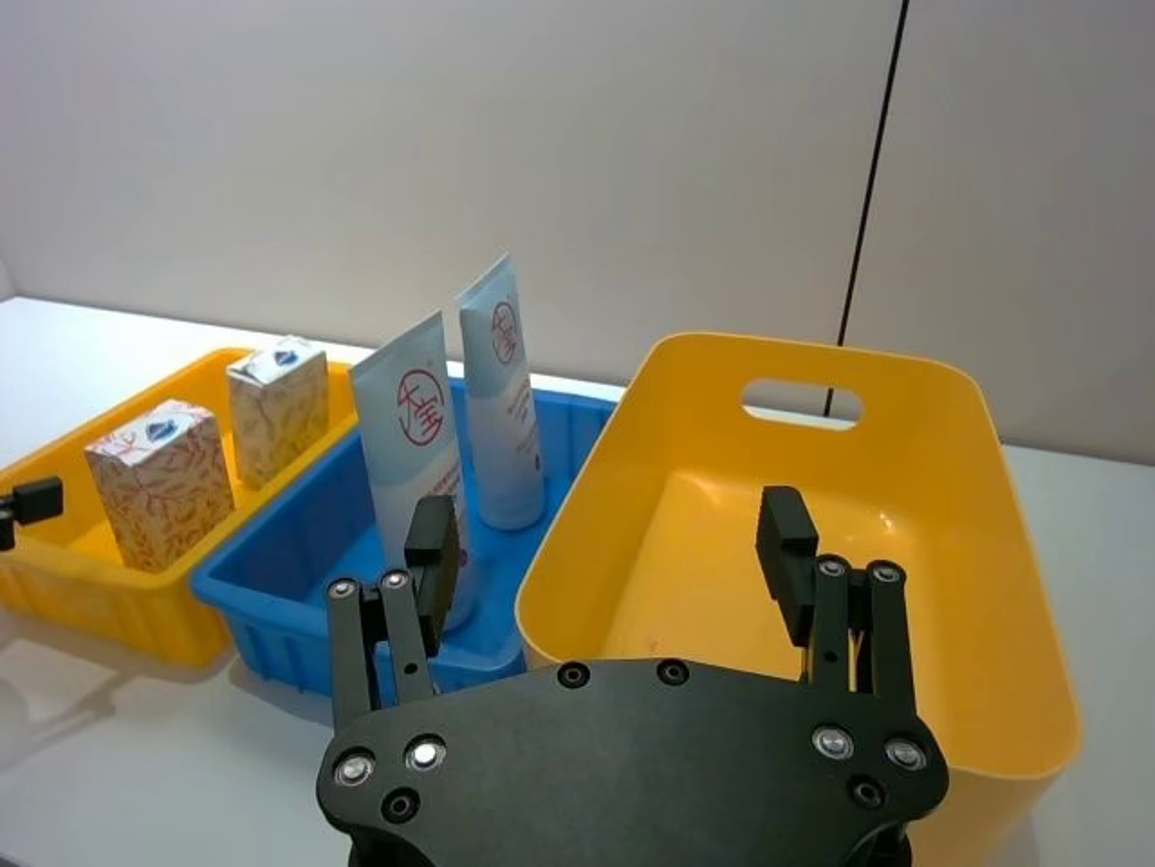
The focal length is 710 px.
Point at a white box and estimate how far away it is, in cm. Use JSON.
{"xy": [278, 387], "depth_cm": 47.3}
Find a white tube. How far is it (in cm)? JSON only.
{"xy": [502, 419], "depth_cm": 43.6}
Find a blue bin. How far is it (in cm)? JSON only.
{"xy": [282, 569], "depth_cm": 40.6}
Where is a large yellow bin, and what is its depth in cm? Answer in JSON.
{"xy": [65, 577], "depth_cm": 36.1}
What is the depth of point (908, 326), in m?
0.579
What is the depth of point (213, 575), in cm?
35.7
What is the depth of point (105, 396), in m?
0.658
